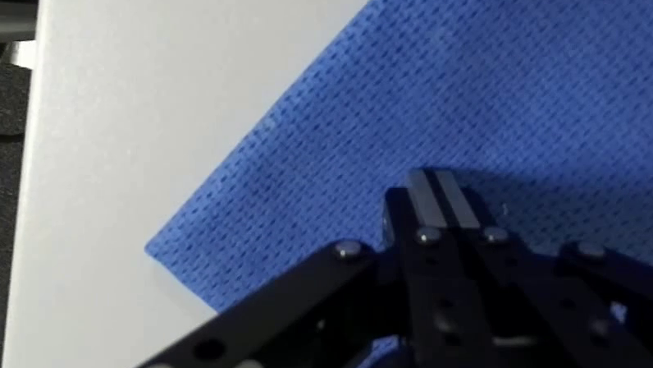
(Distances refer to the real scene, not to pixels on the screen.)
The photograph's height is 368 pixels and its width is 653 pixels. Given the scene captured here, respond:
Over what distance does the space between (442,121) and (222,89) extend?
66mm

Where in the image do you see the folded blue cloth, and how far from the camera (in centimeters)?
(541,94), 16.1 centimeters

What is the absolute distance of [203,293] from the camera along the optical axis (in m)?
0.19

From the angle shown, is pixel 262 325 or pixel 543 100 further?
pixel 543 100

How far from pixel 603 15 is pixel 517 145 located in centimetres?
4.1

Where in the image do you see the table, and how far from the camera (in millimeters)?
(148,52), 178 millimeters

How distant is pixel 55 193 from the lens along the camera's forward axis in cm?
19.3

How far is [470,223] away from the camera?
13.9 cm

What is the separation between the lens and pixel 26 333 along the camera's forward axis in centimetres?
20.8

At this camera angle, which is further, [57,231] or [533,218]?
[57,231]

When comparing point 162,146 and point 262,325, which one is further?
point 162,146

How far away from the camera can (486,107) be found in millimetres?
163

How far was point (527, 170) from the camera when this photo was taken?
169 mm

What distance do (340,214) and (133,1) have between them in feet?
0.29

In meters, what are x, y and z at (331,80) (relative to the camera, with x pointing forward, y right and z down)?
(0.164, 0.001, -0.028)

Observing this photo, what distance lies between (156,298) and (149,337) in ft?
0.05

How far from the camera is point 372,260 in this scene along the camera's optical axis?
0.401ft

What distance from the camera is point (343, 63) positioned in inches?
6.41

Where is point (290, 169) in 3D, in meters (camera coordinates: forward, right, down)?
(0.174, -0.010, -0.004)
